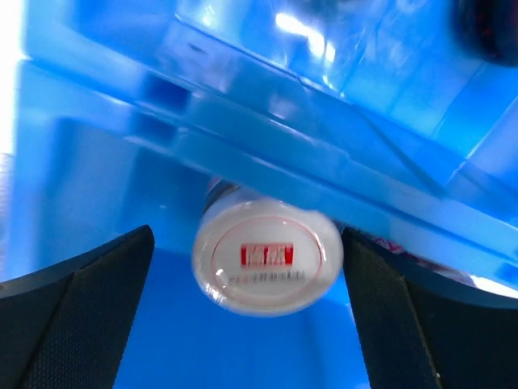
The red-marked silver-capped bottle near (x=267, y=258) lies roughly 2.9 centimetres from the fingertips.
